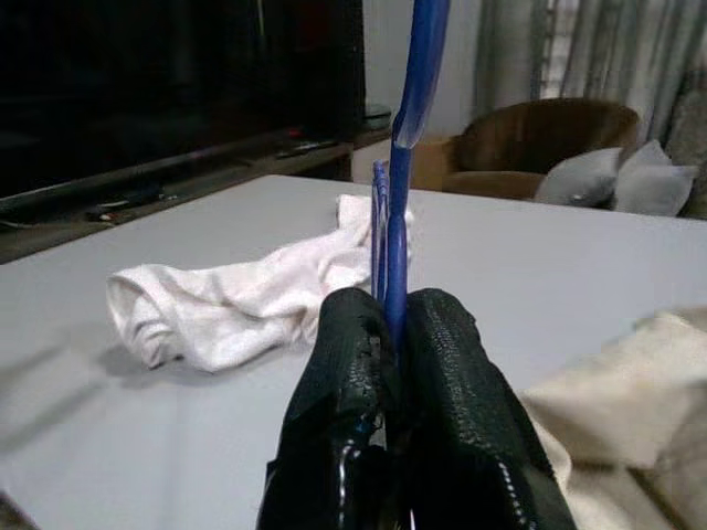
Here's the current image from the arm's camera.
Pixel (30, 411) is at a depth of 330 mm.
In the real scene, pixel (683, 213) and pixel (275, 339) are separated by 1184 mm, point to point.
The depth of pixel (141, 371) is 364 mm.
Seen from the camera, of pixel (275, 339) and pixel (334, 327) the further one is pixel (275, 339).
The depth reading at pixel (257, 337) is 370 mm.
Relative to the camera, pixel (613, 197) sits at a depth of 1214 mm.
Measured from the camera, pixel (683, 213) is 1122 mm away.
